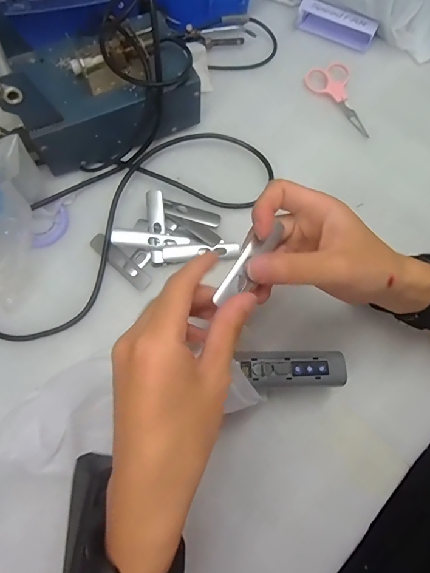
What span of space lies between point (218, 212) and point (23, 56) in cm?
25.5

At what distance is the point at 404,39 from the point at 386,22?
31 millimetres

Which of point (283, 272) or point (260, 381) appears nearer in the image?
point (283, 272)

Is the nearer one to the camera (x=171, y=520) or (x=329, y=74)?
(x=171, y=520)

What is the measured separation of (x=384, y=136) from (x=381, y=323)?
0.228m

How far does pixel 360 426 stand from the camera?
1.180 feet

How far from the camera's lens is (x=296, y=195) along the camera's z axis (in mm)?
261

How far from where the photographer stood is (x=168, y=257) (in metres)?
0.386

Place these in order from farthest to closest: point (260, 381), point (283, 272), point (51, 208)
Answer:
1. point (51, 208)
2. point (260, 381)
3. point (283, 272)

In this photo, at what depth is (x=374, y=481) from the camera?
0.345 meters

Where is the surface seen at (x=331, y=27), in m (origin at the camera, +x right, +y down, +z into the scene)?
(0.149, -0.334, 0.478)

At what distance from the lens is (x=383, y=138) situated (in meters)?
0.445

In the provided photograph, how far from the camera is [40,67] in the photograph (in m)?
0.375

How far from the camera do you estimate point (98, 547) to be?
0.208 metres

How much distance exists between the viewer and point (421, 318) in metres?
0.312

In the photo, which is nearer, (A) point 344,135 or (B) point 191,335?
(B) point 191,335

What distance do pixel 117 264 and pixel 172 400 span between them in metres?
0.223

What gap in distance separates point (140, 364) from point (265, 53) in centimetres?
46.4

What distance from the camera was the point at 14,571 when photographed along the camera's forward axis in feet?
1.009

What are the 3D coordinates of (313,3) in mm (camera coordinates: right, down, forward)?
(127, -365, 478)

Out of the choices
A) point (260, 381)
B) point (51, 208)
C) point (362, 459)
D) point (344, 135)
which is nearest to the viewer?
point (260, 381)

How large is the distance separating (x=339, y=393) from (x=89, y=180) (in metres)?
0.337

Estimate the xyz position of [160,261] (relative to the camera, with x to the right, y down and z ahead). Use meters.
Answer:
(-0.056, -0.025, 0.385)
